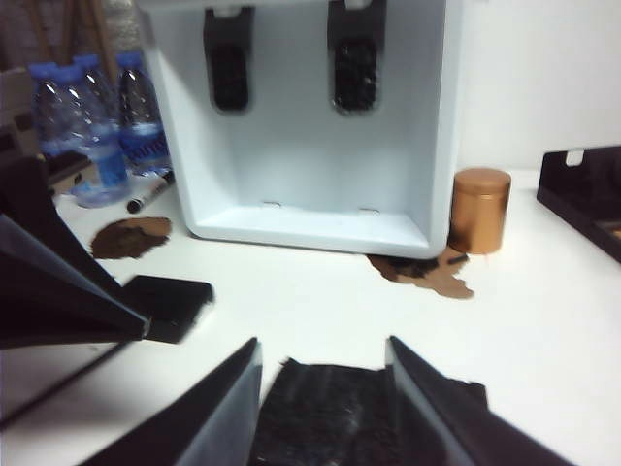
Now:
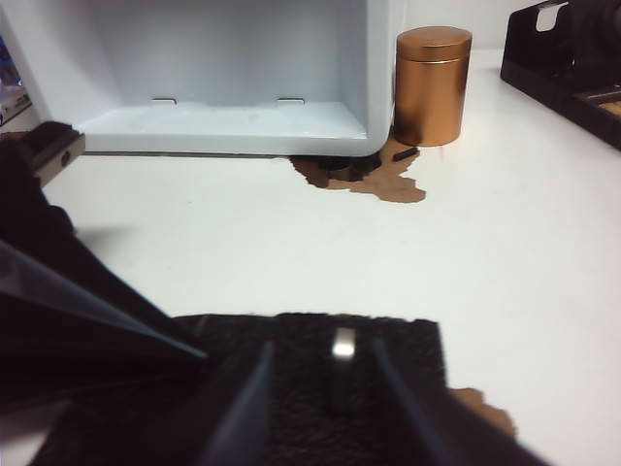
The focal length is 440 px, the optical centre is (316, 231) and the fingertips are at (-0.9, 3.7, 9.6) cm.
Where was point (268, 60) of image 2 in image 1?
[354, 182]
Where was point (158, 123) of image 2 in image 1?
[268, 222]
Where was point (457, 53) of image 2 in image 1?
[500, 191]
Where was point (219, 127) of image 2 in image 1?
[315, 229]
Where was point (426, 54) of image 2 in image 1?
[476, 191]
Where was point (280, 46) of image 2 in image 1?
[365, 173]
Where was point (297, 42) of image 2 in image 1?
[378, 171]
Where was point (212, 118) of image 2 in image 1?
[309, 221]
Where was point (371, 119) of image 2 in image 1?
[432, 233]
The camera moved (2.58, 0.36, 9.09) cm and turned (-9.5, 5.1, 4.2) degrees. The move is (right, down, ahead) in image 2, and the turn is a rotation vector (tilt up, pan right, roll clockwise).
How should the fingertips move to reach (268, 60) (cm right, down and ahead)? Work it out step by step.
Match in image 1: (354, 182)
Lens distortion: small
With the camera's turn undone = (354, 182) rotated by (9.5, -5.1, -4.2) degrees = (309, 105)
Shift in y = 105 - 60 = 45 px
Pixels from centre = 105 - 231 = -126 px
Depth = (focal length · move down - pixels from centre · move ahead) / shift = (440 · 0.36 - (-126) · 9.09) / 45 = (158.4 - (-1145.34)) / 45 = 1303.74 / 45 = 29.0 cm
Right of the camera = (x - centre x) · depth / focal length = (268 - 316) · 29.0 / 440 = -3.2 cm
Down from the camera = (y - centre y) · depth / focal length = (60 - 231) · 29.0 / 440 = -11.3 cm
From the fingertips = (right, down, depth) - fingertips = (-3.2, -11.3, 29.0) - (-0.9, 3.7, 9.6) = (-2.3, -15.0, 19.4) cm
Is that point where the fingertips would close? no
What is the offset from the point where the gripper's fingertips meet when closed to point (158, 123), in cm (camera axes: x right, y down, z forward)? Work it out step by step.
Match in image 1: (268, 222)
Lens distortion: small
With the camera's turn undone = (268, 222) rotated by (9.5, -5.1, -4.2) degrees = (223, 153)
Shift in x = 223 - 158 = 65 px
Pixels from centre = 223 - 316 = -93 px
Depth = (focal length · move right - pixels from centre · move ahead) / shift = (440 · 2.58 - (-93) · 9.09) / 65 = (1135.2 - (-845.37)) / 65 = 1980.57 / 65 = 30.5 cm
Right of the camera ≈ -10.8 cm
Down from the camera ≈ -7.4 cm
From the fingertips = (right, down, depth) - fingertips = (-10.8, -7.4, 30.5) - (-0.9, 3.7, 9.6) = (-9.9, -11.1, 20.9) cm
Is that point where the fingertips would close? no
